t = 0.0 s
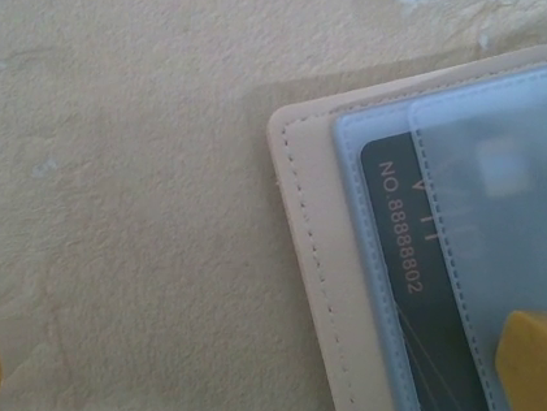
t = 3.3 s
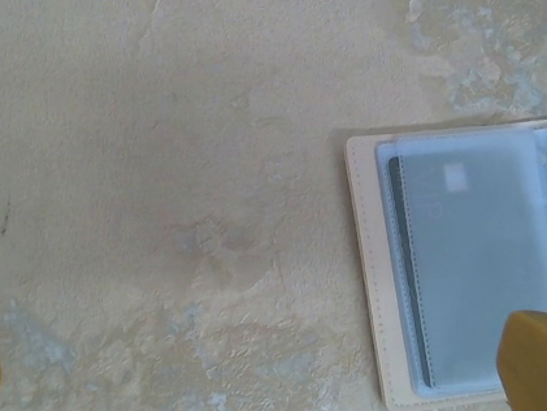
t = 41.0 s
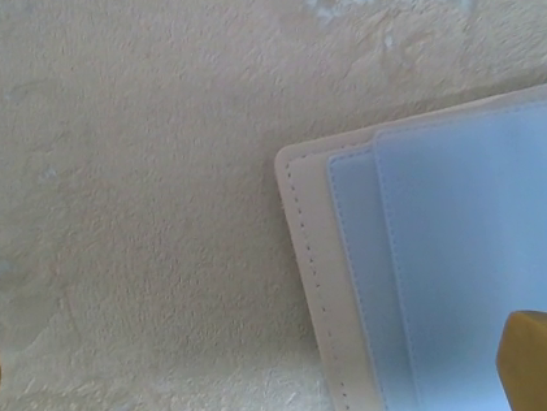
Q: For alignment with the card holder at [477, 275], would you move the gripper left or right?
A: Right
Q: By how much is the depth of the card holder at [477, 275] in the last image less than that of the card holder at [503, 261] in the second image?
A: 78 mm
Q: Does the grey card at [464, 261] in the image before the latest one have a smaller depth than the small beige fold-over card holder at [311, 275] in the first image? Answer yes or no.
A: No
